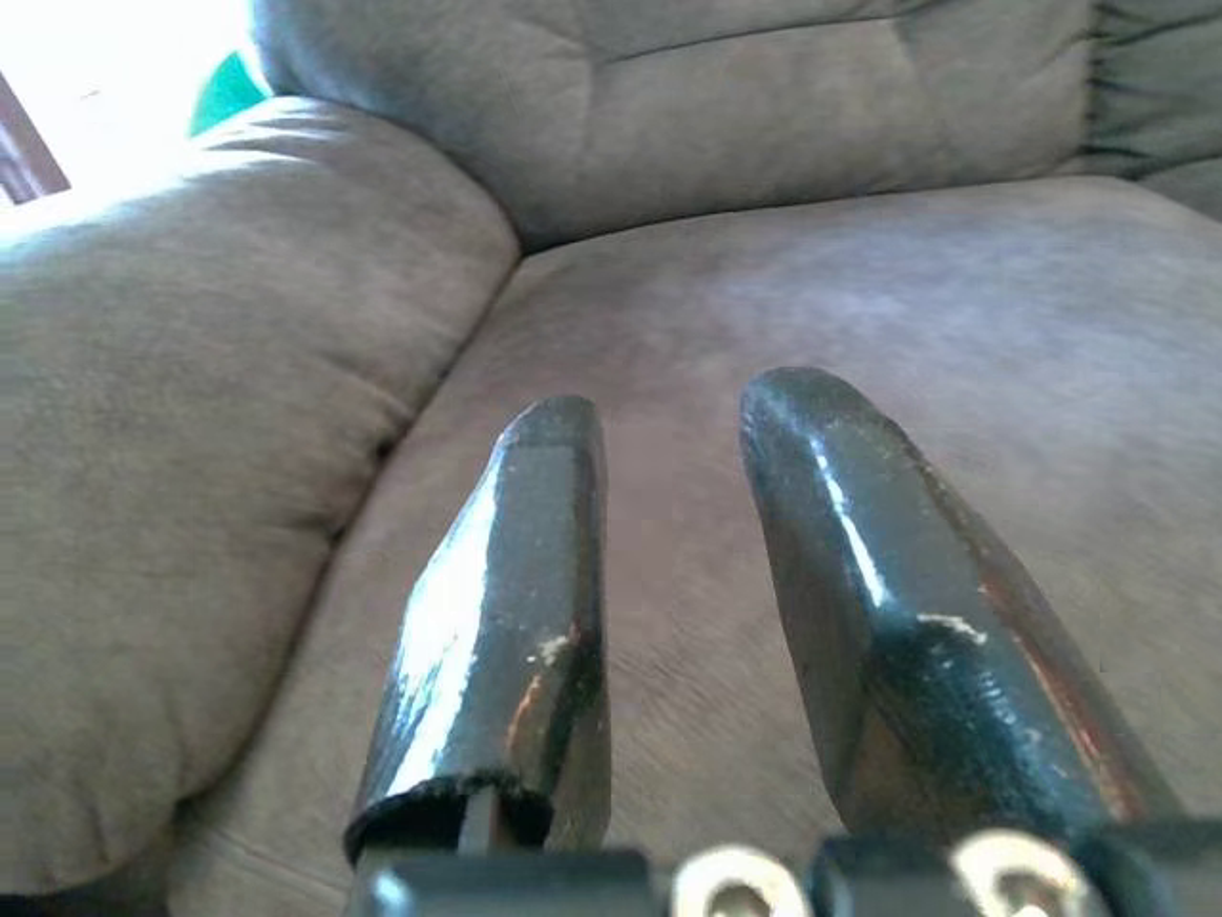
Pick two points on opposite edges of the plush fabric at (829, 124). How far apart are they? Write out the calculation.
True size ≈ 51.5 cm
Edges: (401, 124), (1081, 124)
Size in pixels = 1081 - 401 = 680 px
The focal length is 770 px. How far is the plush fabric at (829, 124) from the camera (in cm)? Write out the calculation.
Distance from the camera = focal length × true size / size in pixels = 770 × 51.5 / 680 = 58.3 cm
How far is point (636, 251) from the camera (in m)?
0.540
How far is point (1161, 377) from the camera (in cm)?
31.5
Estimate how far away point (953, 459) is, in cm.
29.7
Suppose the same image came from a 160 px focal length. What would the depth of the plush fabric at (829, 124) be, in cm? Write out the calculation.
Distance from the camera = focal length × true size / size in pixels = 160 × 51.5 / 680 = 12.1 cm
